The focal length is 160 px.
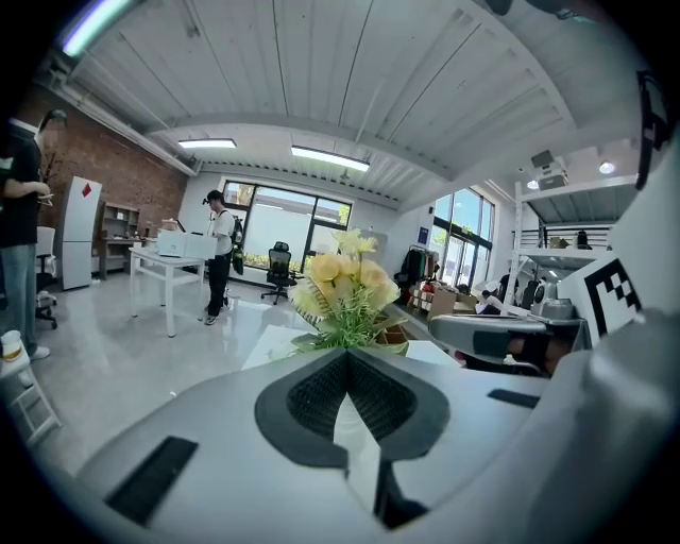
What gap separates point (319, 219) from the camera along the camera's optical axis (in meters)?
3.917

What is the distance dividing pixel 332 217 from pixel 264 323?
296.5cm

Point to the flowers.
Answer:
(343, 285)

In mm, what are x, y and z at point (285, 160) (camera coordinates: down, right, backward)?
(-2273, -1211, -2905)

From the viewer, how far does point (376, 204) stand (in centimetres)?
387.1

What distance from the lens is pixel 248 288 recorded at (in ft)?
10.429

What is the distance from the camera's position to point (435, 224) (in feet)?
14.365

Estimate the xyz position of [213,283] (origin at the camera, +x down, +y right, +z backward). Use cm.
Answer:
(18.7, -164.7, -170.9)

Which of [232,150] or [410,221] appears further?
[410,221]

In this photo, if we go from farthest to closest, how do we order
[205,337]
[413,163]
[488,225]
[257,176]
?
1. [488,225]
2. [257,176]
3. [413,163]
4. [205,337]

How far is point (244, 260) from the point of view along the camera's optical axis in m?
3.673

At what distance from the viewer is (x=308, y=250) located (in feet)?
12.874

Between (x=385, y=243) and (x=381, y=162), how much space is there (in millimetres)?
1730

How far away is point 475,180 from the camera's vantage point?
5.657ft

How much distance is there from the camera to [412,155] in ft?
6.345

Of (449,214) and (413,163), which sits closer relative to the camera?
(413,163)

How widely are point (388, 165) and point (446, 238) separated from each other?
330.9cm

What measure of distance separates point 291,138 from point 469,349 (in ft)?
10.350
